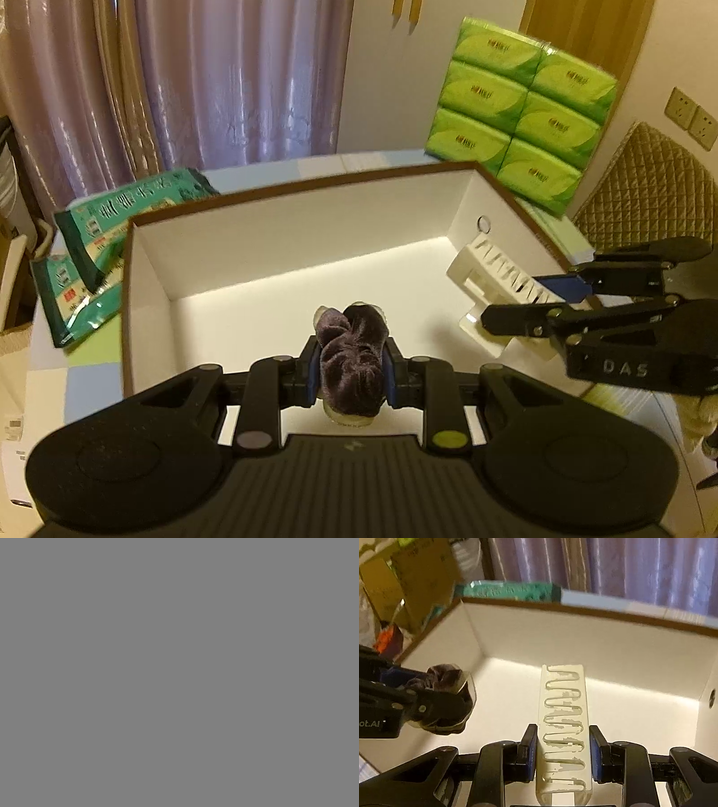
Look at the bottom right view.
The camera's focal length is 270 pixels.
I need the width of the white slotted rack at (564, 731). 2.4 centimeters
